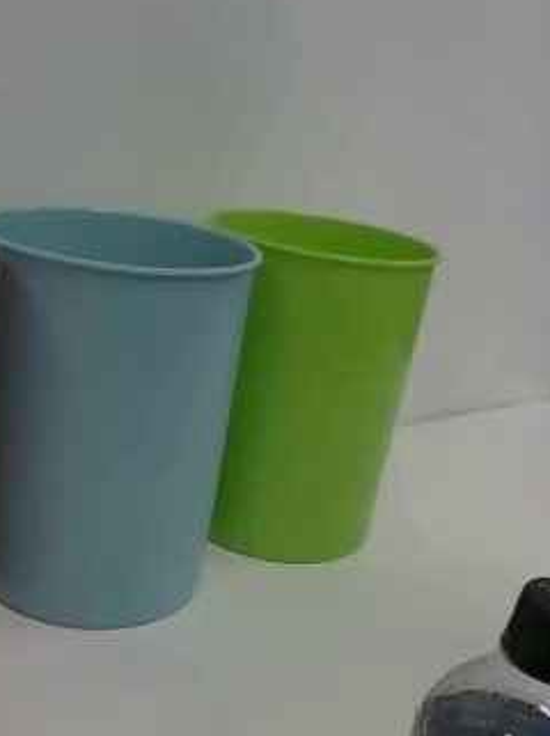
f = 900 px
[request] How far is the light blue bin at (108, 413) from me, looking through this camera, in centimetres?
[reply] Close to 48.4 cm.
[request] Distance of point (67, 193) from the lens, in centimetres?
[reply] About 61.5 cm.
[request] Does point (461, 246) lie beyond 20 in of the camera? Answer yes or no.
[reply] Yes.
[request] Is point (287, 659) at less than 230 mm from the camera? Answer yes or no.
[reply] No.
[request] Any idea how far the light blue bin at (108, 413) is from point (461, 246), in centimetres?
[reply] It's about 51.2 cm.
